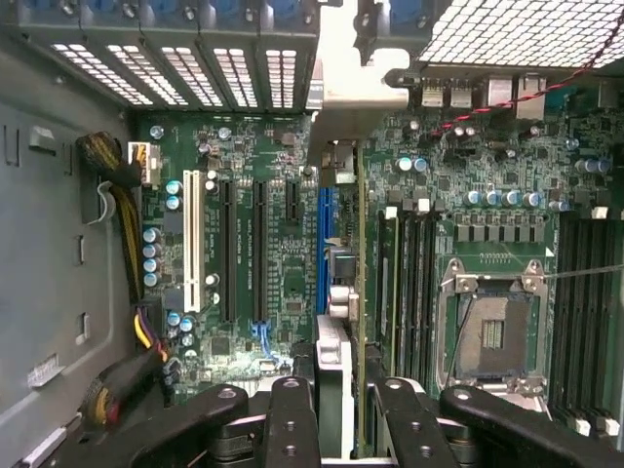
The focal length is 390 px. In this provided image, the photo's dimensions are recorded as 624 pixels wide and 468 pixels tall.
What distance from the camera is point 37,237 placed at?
15.3 cm

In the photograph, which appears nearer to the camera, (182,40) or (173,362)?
(182,40)

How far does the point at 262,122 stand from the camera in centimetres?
24.1

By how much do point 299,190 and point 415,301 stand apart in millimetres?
105

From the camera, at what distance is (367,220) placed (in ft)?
0.81

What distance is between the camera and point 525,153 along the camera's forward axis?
0.25m

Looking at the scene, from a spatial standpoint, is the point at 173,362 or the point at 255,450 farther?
the point at 173,362

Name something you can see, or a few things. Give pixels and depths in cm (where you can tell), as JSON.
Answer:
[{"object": "green motherboard", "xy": [244, 147], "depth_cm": 24.1}, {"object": "open silver CPU socket", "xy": [492, 331], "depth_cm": 25.9}, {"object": "thin green circuit-board gpu", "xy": [360, 292]}]

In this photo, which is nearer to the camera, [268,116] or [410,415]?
[410,415]

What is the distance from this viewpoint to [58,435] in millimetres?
161

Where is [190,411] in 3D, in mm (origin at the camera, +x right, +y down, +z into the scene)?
(-29, 41, 91)

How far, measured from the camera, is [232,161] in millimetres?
242

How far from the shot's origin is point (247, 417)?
9.7 cm

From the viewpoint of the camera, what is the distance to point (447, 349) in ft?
0.84

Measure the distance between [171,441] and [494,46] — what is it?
212mm

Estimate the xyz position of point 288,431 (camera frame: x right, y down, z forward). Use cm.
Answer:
(-0.5, 4.1, 8.2)

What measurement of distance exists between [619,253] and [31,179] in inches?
13.44

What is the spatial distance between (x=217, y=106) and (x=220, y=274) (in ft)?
0.34
